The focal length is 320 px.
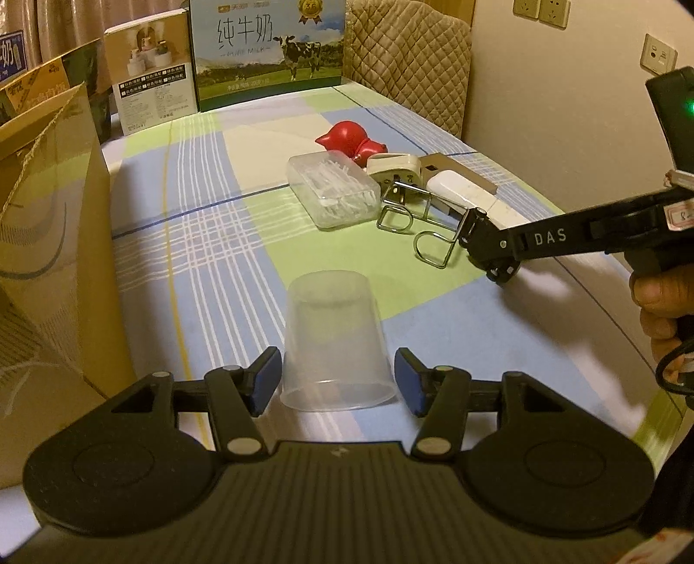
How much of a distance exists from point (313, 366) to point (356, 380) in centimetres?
2.0

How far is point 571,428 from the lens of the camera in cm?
5.4

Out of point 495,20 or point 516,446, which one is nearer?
point 516,446

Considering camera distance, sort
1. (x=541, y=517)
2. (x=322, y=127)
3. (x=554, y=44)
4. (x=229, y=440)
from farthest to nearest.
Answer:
(x=554, y=44) > (x=322, y=127) > (x=229, y=440) > (x=541, y=517)

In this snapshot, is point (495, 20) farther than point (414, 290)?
Yes

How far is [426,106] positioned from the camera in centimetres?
75.2

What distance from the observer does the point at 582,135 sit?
57.1 centimetres

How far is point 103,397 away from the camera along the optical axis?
99 millimetres

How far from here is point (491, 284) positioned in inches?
8.77

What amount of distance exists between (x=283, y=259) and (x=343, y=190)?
0.076 meters

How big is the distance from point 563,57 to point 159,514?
3.100 ft

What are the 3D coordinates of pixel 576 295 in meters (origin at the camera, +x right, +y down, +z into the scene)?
(0.196, 0.017, 0.217)

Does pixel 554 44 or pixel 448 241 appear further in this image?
pixel 554 44

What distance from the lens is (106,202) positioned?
10.05 inches

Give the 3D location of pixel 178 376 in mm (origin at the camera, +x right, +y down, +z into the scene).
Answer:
(-93, 58, 164)

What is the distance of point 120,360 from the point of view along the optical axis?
0.473 feet

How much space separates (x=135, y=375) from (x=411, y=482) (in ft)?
0.574

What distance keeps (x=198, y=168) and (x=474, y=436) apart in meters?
0.351

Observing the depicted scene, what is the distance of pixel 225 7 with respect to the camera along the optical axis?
0.339 m

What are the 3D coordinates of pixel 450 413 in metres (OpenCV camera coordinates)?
(0.028, 0.035, 0.072)

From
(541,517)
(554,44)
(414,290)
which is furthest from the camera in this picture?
(554,44)

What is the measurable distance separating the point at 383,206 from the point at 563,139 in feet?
2.288

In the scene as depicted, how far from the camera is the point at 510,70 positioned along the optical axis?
0.670 m
